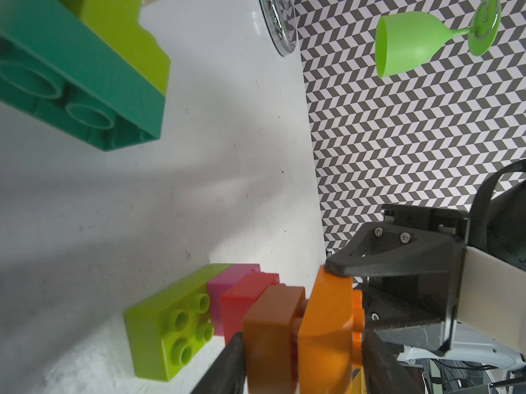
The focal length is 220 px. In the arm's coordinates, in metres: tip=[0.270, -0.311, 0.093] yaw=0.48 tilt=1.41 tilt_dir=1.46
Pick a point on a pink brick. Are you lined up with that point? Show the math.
Pink brick: pixel (229, 276)
Where the gripper would land if lowered straight down: (187, 337)
Error right in the image ≈ 0.014 m
Error up in the image ≈ 0.030 m
Image right, in the arm's axes = (cos(yaw), sin(yaw)) = (cos(0.48), sin(0.48)) = (0.887, 0.462)
Image up, in the arm's axes = (-sin(yaw), cos(yaw)) = (-0.462, 0.887)
Move = error right × image right + error up × image up = 0.014 × (0.887, 0.462) + 0.030 × (-0.462, 0.887) = (-0.001, 0.033) m
Goal = tip + move = (0.270, -0.311) + (-0.001, 0.033) = (0.269, -0.278) m
Length of the move = √((-0.001)² + 0.033²) = 0.033 m
Lined up (within 0.02 m)? 0.033 ≥ 0.02, so no
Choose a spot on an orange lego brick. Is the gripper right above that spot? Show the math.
Orange lego brick: pixel (269, 333)
Where the gripper would land if lowered straight down: (187, 337)
Error right in the image ≈ -0.020 m (measured parallel to the ground, though from here the point appears right of the landing spot)
Error up in the image ≈ 0.001 m
Image right, in the arm's axes = (cos(yaw), sin(yaw)) = (cos(0.48), sin(0.48)) = (0.887, 0.462)
Image up, in the arm's axes = (-sin(yaw), cos(yaw)) = (-0.462, 0.887)
Move = error right × image right + error up × image up = -0.020 × (0.887, 0.462) + 0.001 × (-0.462, 0.887) = (-0.018, -0.008) m
Goal = tip + move = (0.270, -0.311) + (-0.018, -0.008) = (0.252, -0.319) m
Length of the move = √((-0.018)² + (-0.008)²) = 0.01970 m
Lined up (within 0.02 m)? 0.01970 < 0.02, so yes
